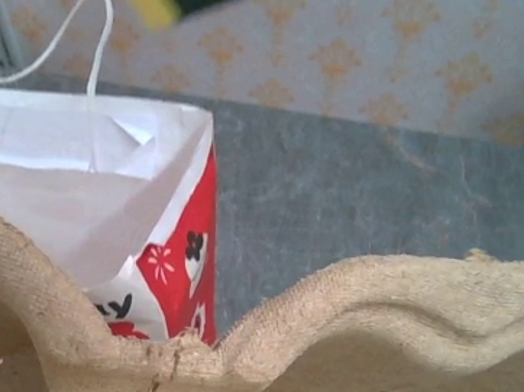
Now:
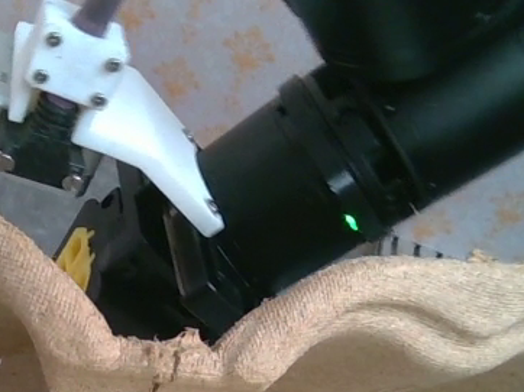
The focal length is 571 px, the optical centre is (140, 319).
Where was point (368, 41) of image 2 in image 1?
out of view
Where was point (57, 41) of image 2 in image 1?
moved
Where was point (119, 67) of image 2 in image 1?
moved
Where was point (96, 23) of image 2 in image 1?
moved
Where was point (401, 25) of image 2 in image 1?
out of view
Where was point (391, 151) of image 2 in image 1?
out of view
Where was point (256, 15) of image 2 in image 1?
out of view
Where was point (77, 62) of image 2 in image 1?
out of view
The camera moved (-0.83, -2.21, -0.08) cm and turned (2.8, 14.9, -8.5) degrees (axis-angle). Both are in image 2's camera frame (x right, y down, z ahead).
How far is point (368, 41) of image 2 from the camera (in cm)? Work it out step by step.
In image 1: out of view, so can't triangulate
Depth ≈ 13.0 cm
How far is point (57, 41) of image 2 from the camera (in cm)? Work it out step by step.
In image 1: it moved, so can't triangulate
Depth ≈ 12.4 cm
